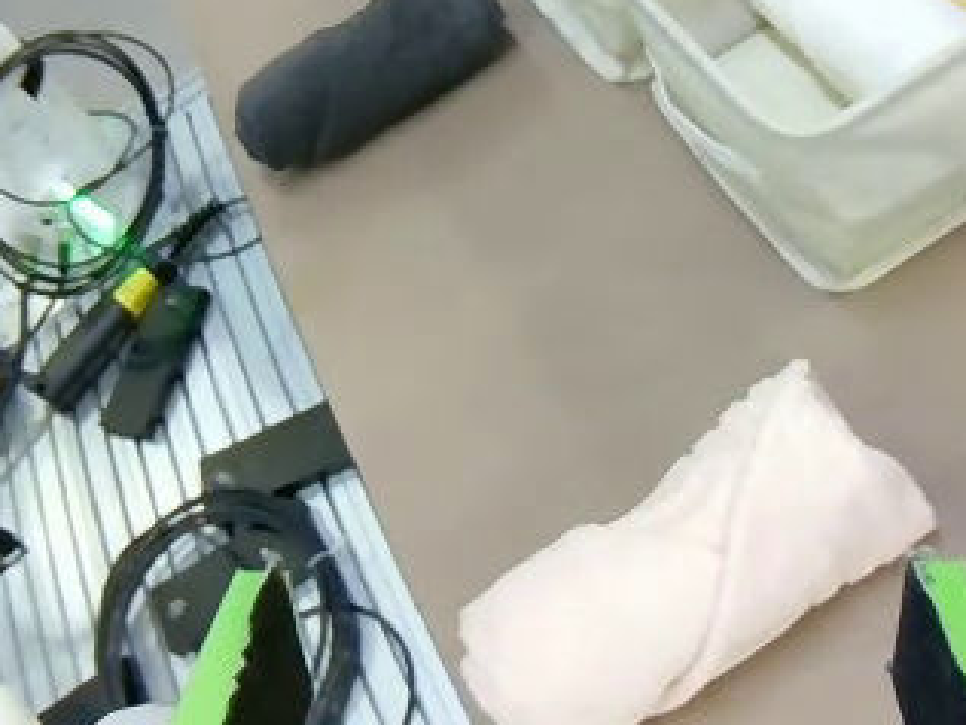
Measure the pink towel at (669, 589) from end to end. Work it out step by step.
Real span ≈ 20.8 cm
Edge pixels: (496, 721), (863, 443)
Span in pixels = √((863 - 496)² + (721 - 443)²) = 460 px
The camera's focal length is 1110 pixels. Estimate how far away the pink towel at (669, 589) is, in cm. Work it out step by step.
Depth = focal length · real span / span in pixels = 1110 · 20.8 / 460 = 50.2 cm
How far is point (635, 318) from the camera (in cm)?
64.9
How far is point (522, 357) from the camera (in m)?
0.656
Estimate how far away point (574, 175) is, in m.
0.721
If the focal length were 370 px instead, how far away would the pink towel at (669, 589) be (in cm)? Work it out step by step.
Depth = focal length · real span / span in pixels = 370 · 20.8 / 460 = 16.7 cm
